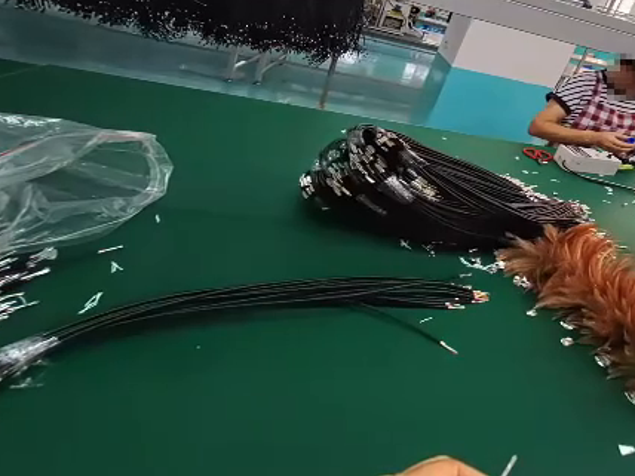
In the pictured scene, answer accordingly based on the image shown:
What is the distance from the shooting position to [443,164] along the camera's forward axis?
77.8cm

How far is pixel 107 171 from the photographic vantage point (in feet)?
2.476

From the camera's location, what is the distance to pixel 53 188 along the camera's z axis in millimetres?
702

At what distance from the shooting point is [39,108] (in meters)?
1.141

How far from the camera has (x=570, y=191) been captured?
0.939 meters

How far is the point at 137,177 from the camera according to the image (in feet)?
2.510

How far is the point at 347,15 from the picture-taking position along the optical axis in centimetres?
172.3

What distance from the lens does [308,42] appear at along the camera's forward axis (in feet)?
6.129

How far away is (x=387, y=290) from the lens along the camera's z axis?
0.572m

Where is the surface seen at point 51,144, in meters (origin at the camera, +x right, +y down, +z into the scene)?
(-0.270, -0.143, 0.618)
